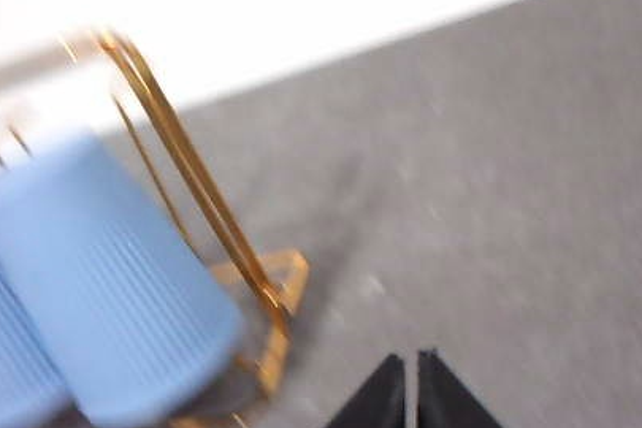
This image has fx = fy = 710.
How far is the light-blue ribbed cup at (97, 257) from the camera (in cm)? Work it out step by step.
Physical size ~ 12.2 cm
Endpoints: (35, 154), (185, 401)
Size in pixels = sqrt((185 - 35)**2 + (401 - 154)**2) = 289 px
Distance from the camera = focal length * physical size / size in pixels = 710 * 12.2 / 289 = 30.0 cm
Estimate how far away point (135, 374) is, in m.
0.305
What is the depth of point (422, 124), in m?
0.543
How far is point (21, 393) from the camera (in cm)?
33.7
